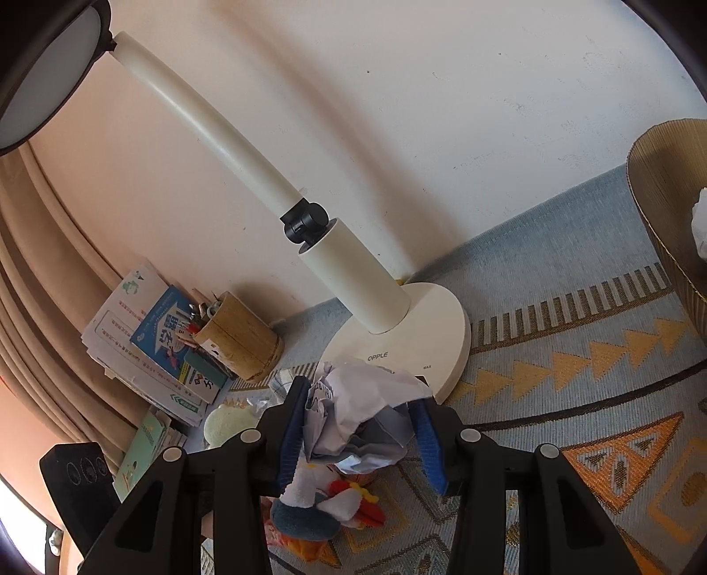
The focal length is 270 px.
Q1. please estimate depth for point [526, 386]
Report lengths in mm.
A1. Roughly 131 mm.

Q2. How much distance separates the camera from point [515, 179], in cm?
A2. I'd say 18.9 cm.

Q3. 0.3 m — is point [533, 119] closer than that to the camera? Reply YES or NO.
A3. YES

